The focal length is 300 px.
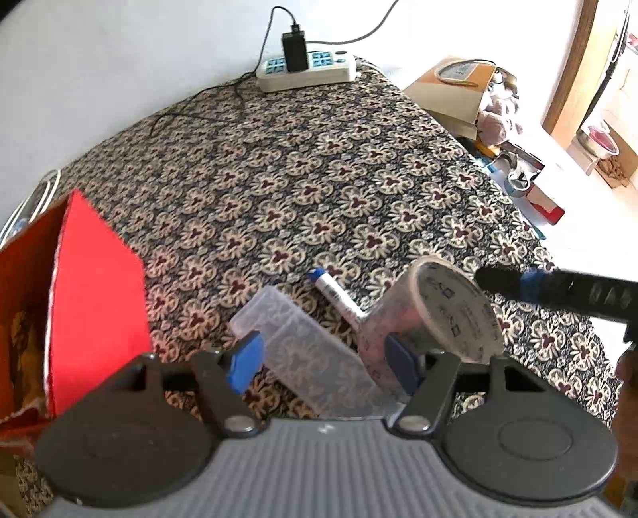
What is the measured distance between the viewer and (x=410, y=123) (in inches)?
14.21

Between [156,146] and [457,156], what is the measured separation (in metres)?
0.444

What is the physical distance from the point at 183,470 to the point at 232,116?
0.466 metres

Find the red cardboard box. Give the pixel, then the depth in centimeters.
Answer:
[92, 295], 17.1 centimeters

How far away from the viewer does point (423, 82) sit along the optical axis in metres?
0.498

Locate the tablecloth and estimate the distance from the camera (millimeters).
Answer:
[319, 179], 316 millimeters

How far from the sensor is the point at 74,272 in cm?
15.5

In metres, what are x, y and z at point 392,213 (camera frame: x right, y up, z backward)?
(0.062, 0.050, -0.286)

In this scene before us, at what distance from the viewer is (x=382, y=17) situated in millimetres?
458

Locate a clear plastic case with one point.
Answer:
(307, 351)

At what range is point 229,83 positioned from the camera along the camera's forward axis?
47.2 cm

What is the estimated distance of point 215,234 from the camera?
11.48 inches

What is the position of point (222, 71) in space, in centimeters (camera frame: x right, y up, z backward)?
(-20.7, 37.3, -45.9)

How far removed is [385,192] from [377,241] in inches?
2.43

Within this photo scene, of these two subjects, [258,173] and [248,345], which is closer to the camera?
[248,345]

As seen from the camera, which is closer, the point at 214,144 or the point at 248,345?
the point at 248,345

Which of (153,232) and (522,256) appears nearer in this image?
(522,256)

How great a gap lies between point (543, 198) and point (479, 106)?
7.65 inches

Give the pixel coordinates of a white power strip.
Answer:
[307, 72]

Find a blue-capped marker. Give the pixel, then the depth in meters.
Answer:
(335, 291), 0.237 meters

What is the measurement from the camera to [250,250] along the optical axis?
0.278 meters

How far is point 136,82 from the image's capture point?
394mm
